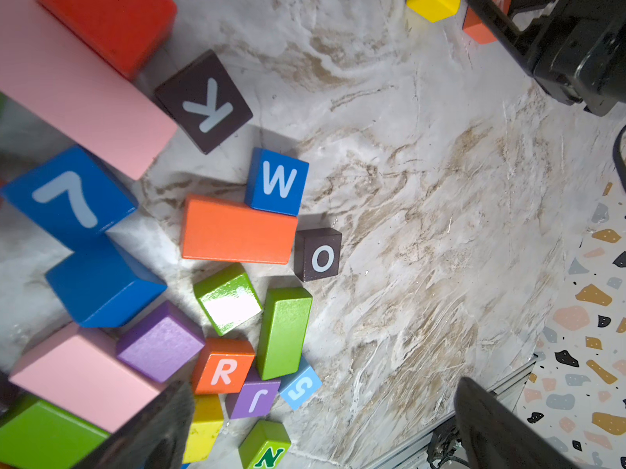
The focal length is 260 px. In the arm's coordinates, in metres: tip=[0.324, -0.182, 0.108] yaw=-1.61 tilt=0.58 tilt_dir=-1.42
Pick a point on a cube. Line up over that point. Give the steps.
Cube: pixel (225, 292)
Spot straight below the gripper: (251, 291)
Gap right in the picture ≈ -0.014 m
Gap up in the picture ≈ 0.004 m
Picture right, in the arm's axes = (cos(yaw), sin(yaw)) = (cos(-1.61), sin(-1.61)) = (-0.039, -0.999)
Picture up, in the arm's axes = (-sin(yaw), cos(yaw)) = (0.999, -0.039)
Move = gap right × picture right + gap up × picture up = -0.014 × (-0.039, -0.999) + 0.004 × (0.999, -0.039) = (0.005, 0.014) m
Goal = tip + move = (0.324, -0.182) + (0.005, 0.014) = (0.329, -0.168) m
Length of the move = √(0.005² + 0.014²) = 0.015 m
Lined up before the move (within 0.02 m)? 0.015 < 0.02, so yes
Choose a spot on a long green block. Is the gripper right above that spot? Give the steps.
Long green block: pixel (287, 301)
Spot straight below the gripper: (251, 291)
Gap right in the picture ≈ 0.023 m
Gap up in the picture ≈ -0.015 m
Picture right, in the arm's axes = (cos(yaw), sin(yaw)) = (cos(-1.61), sin(-1.61)) = (-0.039, -0.999)
Picture up, in the arm's axes = (-sin(yaw), cos(yaw)) = (0.999, -0.039)
Move = gap right × picture right + gap up × picture up = 0.023 × (-0.039, -0.999) + (-0.015) × (0.999, -0.039) = (-0.016, -0.022) m
Goal = tip + move = (0.324, -0.182) + (-0.016, -0.022) = (0.308, -0.204) m
Length of the move = √((-0.016)² + (-0.022)²) = 0.027 m
Lined up (within 0.02 m)? 0.027 ≥ 0.02, so no
